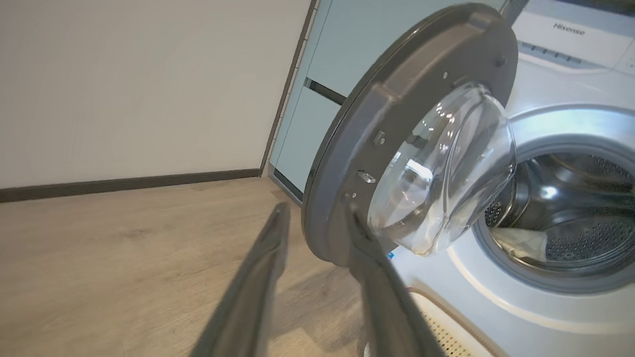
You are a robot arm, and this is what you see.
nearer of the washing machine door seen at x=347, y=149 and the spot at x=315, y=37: the washing machine door seen at x=347, y=149
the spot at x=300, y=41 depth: 90.2 centimeters
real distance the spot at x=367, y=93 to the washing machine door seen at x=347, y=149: 6.3 centimeters
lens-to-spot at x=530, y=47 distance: 48.5 centimeters
